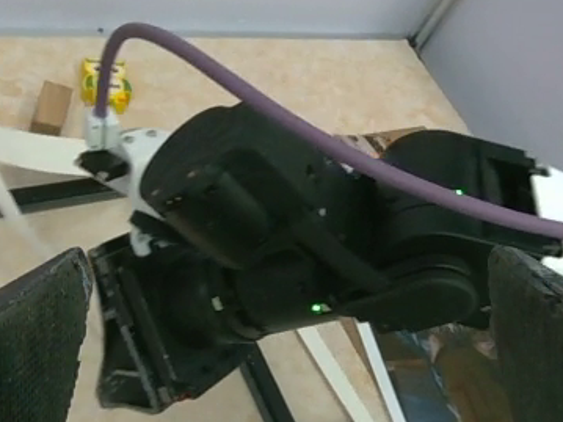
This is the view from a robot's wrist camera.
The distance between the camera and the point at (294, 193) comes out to 28.2 centimeters.
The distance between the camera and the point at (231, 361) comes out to 41.2 centimeters.
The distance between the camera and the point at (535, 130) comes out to 99.4 centimeters.
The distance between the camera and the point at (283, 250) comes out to 30.4 centimeters.
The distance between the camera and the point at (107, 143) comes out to 38.8 centimeters.
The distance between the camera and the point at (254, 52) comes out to 92.9 centimeters.
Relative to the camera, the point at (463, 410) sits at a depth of 70.5 centimeters.
